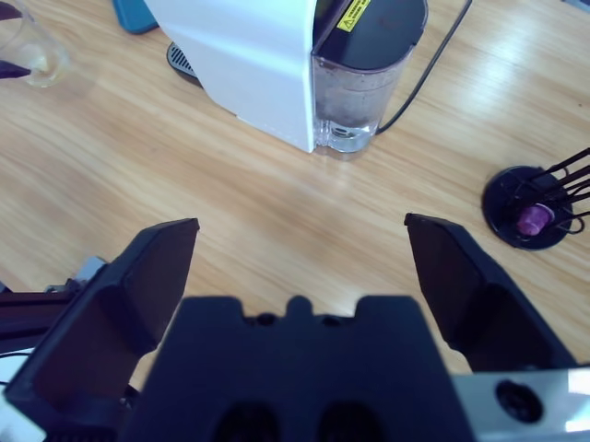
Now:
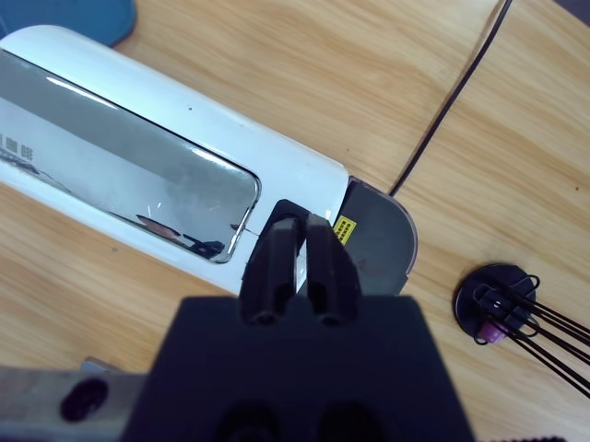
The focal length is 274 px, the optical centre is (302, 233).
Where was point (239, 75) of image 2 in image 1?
hidden
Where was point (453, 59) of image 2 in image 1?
[447, 14]
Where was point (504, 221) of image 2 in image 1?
[519, 130]
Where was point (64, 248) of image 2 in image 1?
[111, 148]
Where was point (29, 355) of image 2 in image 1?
[37, 256]
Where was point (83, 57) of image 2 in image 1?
out of view
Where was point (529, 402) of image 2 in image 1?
out of view
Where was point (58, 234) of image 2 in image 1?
[110, 137]
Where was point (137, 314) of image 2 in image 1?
[159, 211]
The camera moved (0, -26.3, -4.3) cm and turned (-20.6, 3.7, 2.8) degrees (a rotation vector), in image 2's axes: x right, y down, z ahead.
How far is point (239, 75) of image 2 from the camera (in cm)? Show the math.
In image 1: hidden, so can't triangulate
Depth ~ 32.3 cm
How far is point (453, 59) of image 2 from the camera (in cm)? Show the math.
In image 1: (447, 14)
Lens distortion: small
Without the rotation = (447, 14) rotated by (20.6, -3.7, -2.8) degrees = (474, -221)
Parallax in y = -221 - 59 = -280 px
Pixels from centre = -221 - 233 = -454 px
Depth = (focal length * move down - pixels from centre * move ahead) / parallax = (274 * (-26.3) - (-454) * (-4.3)) / (-280) = (-7206.2 - 1952.2) / (-280) = -9158.4 / (-280) = 32.7 cm
